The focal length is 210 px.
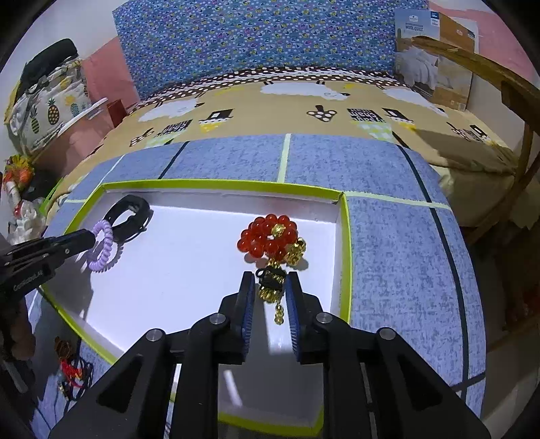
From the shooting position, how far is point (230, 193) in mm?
166

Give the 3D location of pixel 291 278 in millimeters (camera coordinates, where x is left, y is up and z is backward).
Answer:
(-12, -28, -109)

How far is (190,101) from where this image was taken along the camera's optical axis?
71.6cm

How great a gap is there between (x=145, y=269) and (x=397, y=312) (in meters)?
0.193

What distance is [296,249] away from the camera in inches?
4.73

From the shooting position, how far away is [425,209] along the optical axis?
0.158 m

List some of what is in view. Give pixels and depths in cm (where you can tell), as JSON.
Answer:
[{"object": "red bead bracelet", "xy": [267, 236]}, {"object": "green-rimmed white tray", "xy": [344, 253], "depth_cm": 11.6}, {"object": "wooden chair", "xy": [506, 84]}, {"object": "black wristband", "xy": [132, 213]}, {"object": "purple coil band", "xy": [104, 252]}, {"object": "red-cord trinket", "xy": [69, 368]}]

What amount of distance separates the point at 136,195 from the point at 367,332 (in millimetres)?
237

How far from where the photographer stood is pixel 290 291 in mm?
102

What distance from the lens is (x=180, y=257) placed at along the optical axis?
0.509 ft

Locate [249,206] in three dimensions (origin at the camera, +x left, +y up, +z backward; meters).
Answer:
(0.016, 0.017, -0.170)

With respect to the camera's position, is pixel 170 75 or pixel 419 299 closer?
pixel 419 299

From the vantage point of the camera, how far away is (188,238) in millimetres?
166

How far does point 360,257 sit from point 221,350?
11.5cm

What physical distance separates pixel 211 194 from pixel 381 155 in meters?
0.200

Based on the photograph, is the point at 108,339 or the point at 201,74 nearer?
the point at 108,339

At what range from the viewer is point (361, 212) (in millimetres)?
164

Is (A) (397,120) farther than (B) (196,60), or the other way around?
(B) (196,60)
